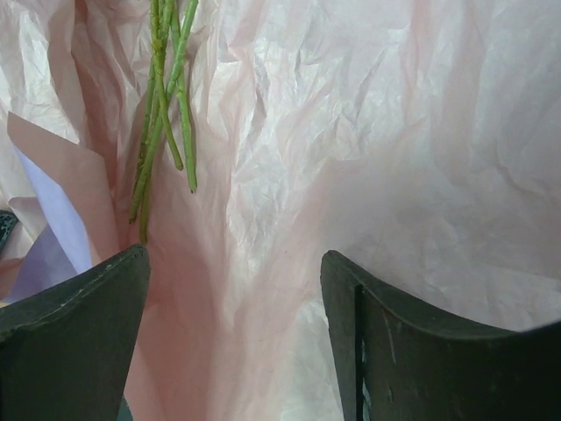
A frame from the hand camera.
Relative to the camera, the point at <334, 128> is deeper than the point at <515, 305> by 4 cm.
Relative to the camera, the point at <358, 107> is deeper than the point at <135, 292> by 4 cm.
Relative to the camera, the point at <382, 159> is deeper than the point at <449, 52> by 3 cm.
The range from the camera to the point at <350, 74> is 17 cm.
